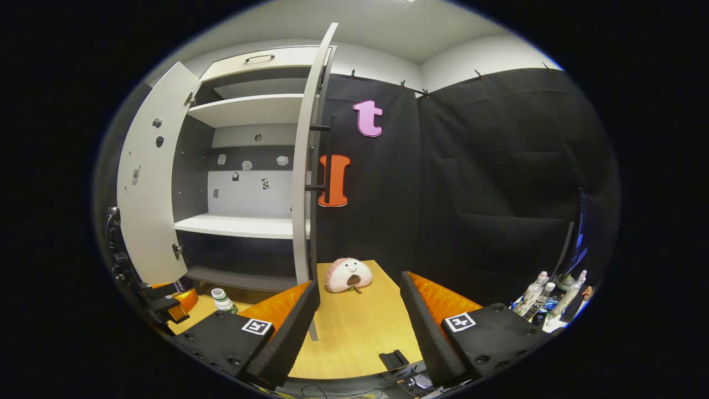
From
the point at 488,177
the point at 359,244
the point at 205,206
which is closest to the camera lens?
the point at 205,206

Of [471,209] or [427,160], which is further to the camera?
[427,160]

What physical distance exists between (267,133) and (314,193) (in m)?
0.484

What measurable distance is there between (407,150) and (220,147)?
1095 mm

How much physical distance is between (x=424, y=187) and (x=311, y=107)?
1050 mm

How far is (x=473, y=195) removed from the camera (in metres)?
0.820

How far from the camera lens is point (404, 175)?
108.0 centimetres

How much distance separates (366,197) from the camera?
3.345 feet

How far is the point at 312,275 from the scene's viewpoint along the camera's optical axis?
475 mm

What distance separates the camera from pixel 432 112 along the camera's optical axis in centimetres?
104.3

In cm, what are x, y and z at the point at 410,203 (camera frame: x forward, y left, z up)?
(109.8, -36.4, 0.3)

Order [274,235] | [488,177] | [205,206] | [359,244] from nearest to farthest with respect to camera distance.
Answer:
[274,235]
[205,206]
[488,177]
[359,244]

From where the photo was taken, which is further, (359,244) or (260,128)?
(359,244)

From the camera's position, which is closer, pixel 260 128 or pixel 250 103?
pixel 250 103

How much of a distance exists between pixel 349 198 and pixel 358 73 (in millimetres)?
1149

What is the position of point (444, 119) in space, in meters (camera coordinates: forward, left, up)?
(0.964, -0.618, 0.654)

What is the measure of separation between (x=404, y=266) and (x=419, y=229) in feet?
1.027

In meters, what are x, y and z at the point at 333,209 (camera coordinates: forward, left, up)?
(0.969, 0.114, -0.036)

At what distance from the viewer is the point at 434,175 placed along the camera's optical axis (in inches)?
41.01

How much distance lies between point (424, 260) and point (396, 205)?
0.468 m

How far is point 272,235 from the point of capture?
395mm

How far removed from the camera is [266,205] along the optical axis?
0.690 metres

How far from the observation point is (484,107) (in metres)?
0.688
